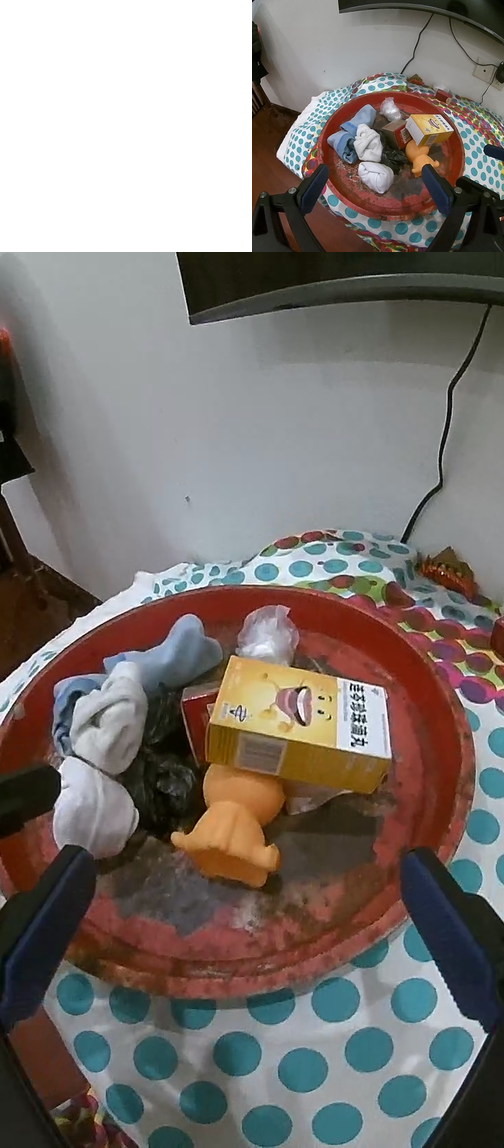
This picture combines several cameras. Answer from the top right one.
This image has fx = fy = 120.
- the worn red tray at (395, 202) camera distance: 18.5 centimetres
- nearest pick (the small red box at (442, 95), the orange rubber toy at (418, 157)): the orange rubber toy
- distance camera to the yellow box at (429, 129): 18.9 centimetres
